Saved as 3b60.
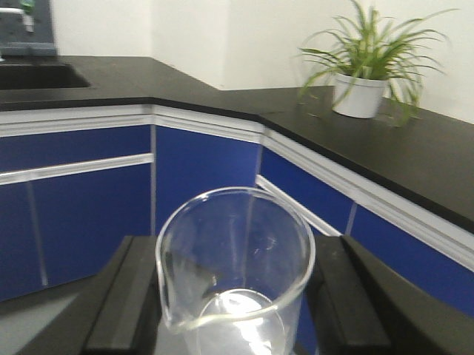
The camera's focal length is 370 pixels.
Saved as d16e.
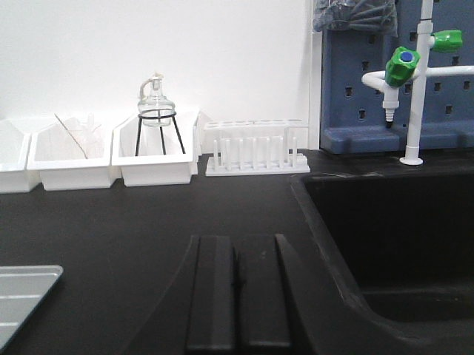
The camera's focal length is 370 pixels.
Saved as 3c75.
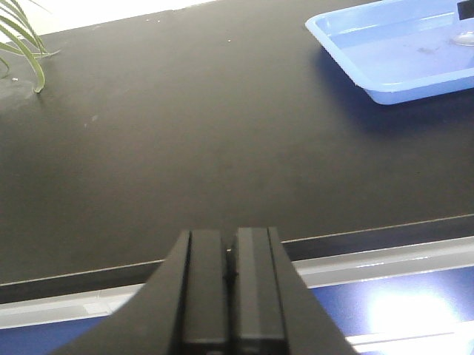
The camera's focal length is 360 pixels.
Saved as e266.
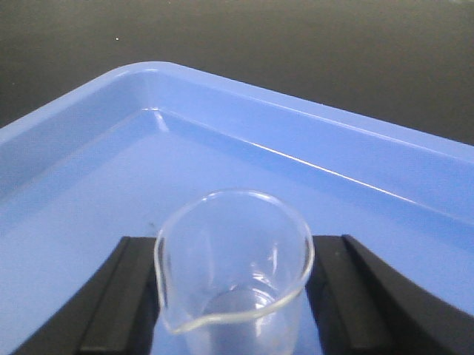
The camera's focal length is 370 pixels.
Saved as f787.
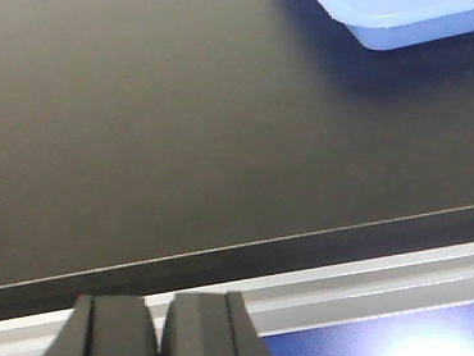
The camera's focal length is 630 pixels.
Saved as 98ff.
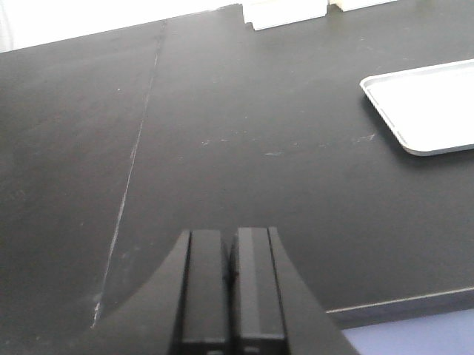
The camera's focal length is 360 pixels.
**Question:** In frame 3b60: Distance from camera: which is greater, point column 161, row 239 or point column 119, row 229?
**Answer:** Point column 119, row 229 sits farther back.

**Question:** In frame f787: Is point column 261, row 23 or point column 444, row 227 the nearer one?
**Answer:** Point column 444, row 227 is in front.

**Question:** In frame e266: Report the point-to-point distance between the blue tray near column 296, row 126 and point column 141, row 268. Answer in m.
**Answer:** Best guess: 0.142 metres.

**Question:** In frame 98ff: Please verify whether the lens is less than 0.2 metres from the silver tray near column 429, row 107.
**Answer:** No

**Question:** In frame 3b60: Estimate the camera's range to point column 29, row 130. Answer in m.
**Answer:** The depth is 1.060 metres.

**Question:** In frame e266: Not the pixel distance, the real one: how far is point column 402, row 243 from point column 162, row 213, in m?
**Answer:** About 0.122 metres.

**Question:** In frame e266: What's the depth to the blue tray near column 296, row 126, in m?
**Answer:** I'd say 0.216 metres.

